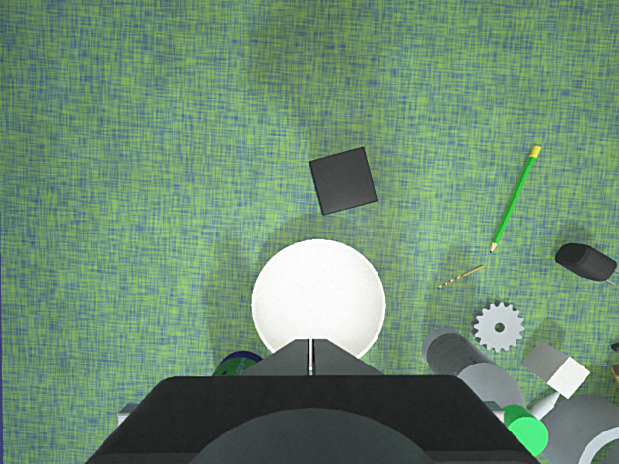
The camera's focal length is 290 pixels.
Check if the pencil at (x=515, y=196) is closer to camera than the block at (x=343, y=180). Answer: no
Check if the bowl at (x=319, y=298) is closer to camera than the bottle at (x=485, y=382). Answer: no
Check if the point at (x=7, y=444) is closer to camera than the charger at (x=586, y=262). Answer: no
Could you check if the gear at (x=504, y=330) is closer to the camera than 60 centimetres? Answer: yes
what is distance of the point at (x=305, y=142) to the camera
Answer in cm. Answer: 31.4 centimetres
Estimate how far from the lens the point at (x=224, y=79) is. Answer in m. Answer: 0.311 metres
